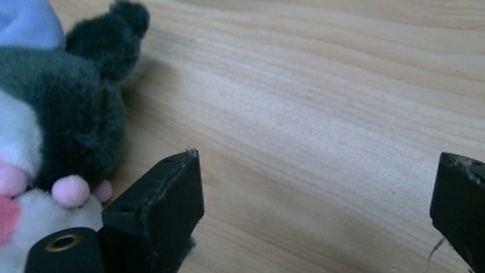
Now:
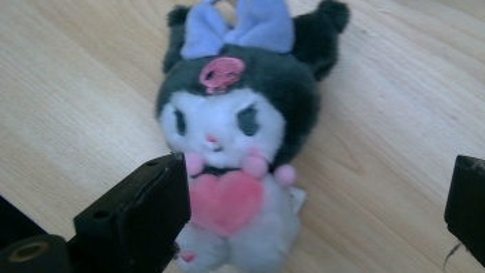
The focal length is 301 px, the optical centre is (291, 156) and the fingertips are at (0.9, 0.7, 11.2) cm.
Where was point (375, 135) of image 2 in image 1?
[223, 137]
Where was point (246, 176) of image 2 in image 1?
out of view
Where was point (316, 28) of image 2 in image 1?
[99, 24]
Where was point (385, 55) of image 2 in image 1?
[217, 56]
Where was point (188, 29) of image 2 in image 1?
out of view
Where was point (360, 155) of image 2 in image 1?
[209, 162]
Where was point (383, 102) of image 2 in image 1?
[225, 100]
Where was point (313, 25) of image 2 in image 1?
[95, 22]
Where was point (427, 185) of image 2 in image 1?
[298, 177]
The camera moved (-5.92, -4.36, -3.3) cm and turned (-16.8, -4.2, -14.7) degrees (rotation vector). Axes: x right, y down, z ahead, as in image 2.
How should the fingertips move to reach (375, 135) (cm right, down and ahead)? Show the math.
Match in image 1: (223, 137)
Lens distortion: small
With the camera's turn undone = (223, 137) rotated by (16.8, 4.2, 14.7) degrees = (261, 31)
Parallax in x = 261 - 375 = -114 px
Pixels from centre = 261 - 291 = -30 px
Depth = (focal length · move right - pixels from centre · move ahead) / parallax = (301 · (-5.92) - (-30) · (-3.3)) / (-114) = (-1781.92 - 99) / (-114) = -1880.92 / (-114) = 16.5 cm
Right of the camera = (x - centre x) · depth / focal length = (375 - 291) · 16.5 / 301 = 4.6 cm
Down from the camera = (y - centre y) · depth / focal length = (135 - 156) · 16.5 / 301 = -1.2 cm
From the fingertips = (right, down, depth) - fingertips = (4.6, -1.2, 16.5) - (0.9, 0.7, 11.2) = (3.7, -1.9, 5.3) cm
Between the fingers? no
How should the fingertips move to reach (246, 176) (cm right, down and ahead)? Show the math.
Match in image 1: out of view, so can't triangulate
Depth by eye ≈ 11.9 cm
Right of the camera = (x - centre x) · depth / focal length = (246 - 291) · 11.9 / 301 = -1.8 cm
Down from the camera = (y - centre y) · depth / focal length = (176 - 156) · 11.9 / 301 = 0.8 cm
From the fingertips = (right, down, depth) - fingertips = (-1.8, 0.8, 11.9) - (0.9, 0.7, 11.2) = (-2.7, 0.1, 0.7) cm
Between the fingers? maybe
